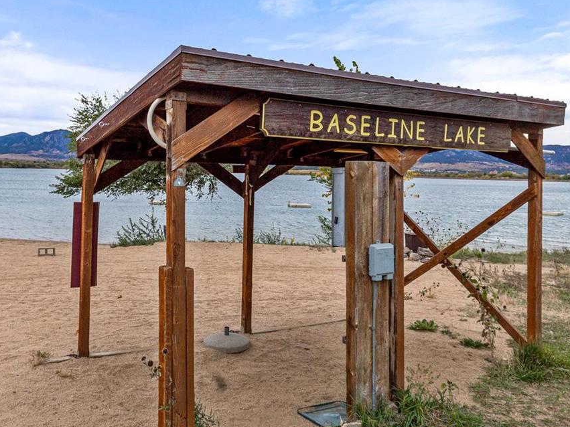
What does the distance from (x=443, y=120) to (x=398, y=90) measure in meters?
0.74

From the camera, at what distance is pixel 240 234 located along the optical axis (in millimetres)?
22747

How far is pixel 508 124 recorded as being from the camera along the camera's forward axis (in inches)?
237

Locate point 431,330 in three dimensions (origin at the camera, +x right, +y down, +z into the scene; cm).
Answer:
(210, 170, 841)

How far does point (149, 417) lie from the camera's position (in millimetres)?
5000

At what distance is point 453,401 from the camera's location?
5494mm

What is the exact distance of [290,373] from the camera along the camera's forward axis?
635 cm

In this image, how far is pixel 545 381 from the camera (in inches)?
247

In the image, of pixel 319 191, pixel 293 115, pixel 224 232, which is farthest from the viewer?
pixel 319 191

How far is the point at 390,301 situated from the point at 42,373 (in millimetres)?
3989

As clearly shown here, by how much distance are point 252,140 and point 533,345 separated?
12.9 feet

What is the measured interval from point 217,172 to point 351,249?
3.25m

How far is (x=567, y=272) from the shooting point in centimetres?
1334

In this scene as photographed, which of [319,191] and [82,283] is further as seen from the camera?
[319,191]

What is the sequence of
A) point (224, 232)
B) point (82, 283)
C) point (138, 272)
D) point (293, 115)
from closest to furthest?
point (293, 115)
point (82, 283)
point (138, 272)
point (224, 232)

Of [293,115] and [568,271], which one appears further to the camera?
[568,271]

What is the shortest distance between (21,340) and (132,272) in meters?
5.36

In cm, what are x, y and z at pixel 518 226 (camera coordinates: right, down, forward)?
(1318, 58, 3280)

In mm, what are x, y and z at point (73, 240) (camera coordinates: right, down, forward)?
(-2556, 328, 6153)

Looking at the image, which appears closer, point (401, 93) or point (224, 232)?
point (401, 93)

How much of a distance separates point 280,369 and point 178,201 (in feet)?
11.1

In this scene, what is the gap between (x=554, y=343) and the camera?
7728mm

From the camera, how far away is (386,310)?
490cm
